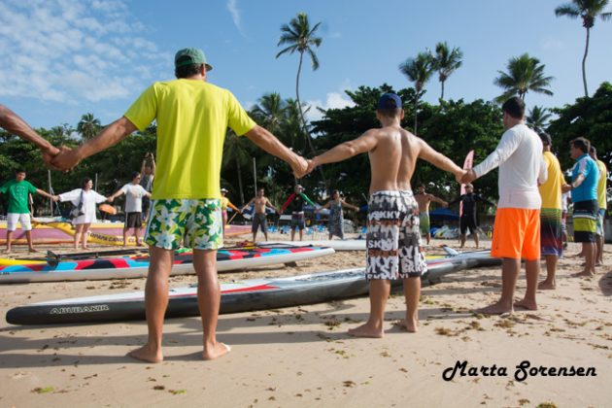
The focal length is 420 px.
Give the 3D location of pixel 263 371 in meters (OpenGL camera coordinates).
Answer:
(-0.27, -1.08, -2.69)

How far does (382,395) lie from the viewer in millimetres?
2346

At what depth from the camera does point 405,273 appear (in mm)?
3611

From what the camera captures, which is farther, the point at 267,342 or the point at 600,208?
the point at 600,208

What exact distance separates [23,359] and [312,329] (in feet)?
7.05

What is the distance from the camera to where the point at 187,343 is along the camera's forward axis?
3240mm

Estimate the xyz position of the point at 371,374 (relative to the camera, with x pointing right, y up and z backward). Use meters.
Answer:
(0.42, -1.08, -2.65)

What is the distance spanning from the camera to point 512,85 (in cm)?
3800

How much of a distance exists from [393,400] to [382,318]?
1200 millimetres

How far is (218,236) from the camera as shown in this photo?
2900 mm

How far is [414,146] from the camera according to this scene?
367cm

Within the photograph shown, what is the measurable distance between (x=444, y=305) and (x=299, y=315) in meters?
1.69

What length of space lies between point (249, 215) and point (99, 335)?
14.3 meters

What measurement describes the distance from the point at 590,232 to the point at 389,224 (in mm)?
4771

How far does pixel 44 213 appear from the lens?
176 feet

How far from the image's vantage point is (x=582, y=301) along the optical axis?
16.1 ft

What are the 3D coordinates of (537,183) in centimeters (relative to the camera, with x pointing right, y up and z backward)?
(260, 23, -468)

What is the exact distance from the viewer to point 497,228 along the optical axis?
170 inches

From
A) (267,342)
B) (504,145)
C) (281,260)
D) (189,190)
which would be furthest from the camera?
(281,260)

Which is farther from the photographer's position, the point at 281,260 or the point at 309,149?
the point at 309,149

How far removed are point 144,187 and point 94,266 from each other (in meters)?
6.01

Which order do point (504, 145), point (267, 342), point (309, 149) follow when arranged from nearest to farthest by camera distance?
1. point (267, 342)
2. point (504, 145)
3. point (309, 149)

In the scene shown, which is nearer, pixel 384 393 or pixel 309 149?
pixel 384 393
